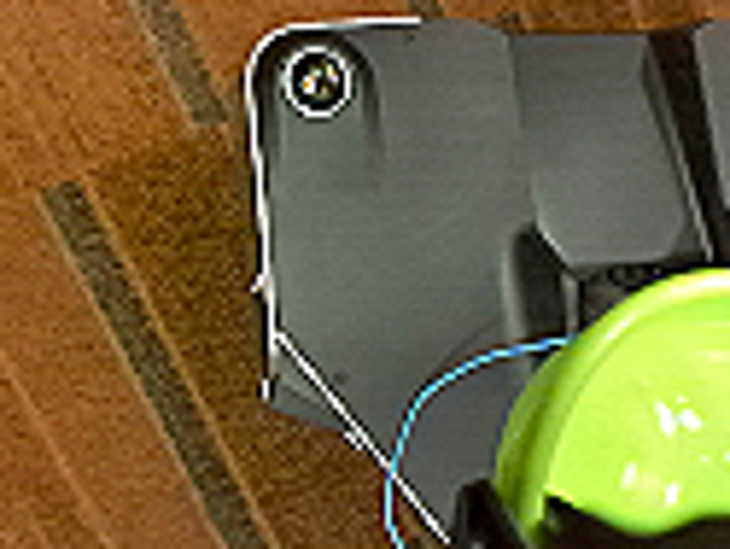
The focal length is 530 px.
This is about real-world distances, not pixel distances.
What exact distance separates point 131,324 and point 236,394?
157 millimetres

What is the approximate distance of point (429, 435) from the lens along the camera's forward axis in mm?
396

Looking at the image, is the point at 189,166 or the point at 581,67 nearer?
the point at 581,67

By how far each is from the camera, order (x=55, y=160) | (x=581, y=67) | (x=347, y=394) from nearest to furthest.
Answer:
(x=347, y=394)
(x=581, y=67)
(x=55, y=160)

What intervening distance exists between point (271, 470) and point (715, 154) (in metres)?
0.638

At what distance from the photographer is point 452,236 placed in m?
0.437

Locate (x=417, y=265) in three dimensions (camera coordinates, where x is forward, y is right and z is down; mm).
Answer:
(431, 44, -7)

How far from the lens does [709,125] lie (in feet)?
1.588

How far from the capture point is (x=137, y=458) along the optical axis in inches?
27.46

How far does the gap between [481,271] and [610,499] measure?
0.299 metres

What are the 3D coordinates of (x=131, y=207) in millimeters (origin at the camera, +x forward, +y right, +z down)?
(686, -289, -84)

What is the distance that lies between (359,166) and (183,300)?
36.7 cm

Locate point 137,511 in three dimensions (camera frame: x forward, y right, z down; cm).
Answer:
(70.0, -28.8, 30.1)

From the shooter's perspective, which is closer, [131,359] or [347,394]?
[347,394]

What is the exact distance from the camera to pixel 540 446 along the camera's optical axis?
13.6 centimetres

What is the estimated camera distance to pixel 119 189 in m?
0.684

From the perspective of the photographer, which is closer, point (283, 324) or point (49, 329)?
point (283, 324)

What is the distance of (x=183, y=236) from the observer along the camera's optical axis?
2.276 ft

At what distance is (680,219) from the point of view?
1.619 feet

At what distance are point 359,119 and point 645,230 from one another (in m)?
0.289

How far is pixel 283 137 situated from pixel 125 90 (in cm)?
37.4

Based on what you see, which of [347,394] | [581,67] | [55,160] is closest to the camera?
[347,394]

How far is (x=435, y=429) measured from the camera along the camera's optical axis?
0.397 metres
